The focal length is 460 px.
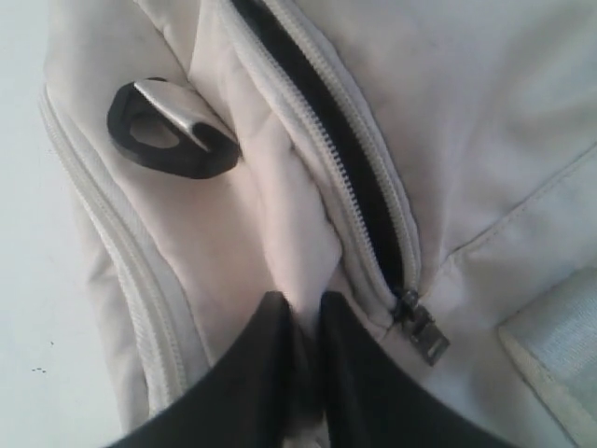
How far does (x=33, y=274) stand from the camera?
0.31 meters

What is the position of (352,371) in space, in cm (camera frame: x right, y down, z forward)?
(1.0, 3.0, 8.3)

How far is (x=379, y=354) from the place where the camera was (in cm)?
8.9

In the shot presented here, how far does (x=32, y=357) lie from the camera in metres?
0.29

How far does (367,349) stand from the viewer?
3.49 inches

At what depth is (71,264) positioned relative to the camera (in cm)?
30.6

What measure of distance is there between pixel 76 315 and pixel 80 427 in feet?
0.21

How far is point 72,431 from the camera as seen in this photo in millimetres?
266

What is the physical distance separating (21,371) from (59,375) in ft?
0.08

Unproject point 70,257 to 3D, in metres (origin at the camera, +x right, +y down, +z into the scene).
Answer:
(-0.151, 0.036, 0.309)

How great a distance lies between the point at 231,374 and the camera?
3.18 inches

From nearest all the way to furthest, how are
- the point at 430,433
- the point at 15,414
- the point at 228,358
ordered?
the point at 430,433
the point at 228,358
the point at 15,414

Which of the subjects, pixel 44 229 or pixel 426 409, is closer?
pixel 426 409

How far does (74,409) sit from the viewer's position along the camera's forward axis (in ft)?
0.89

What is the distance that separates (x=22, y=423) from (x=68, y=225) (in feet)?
0.41

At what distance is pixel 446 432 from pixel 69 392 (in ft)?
0.91

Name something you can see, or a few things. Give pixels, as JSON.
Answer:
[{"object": "black D-ring", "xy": [169, 131]}]
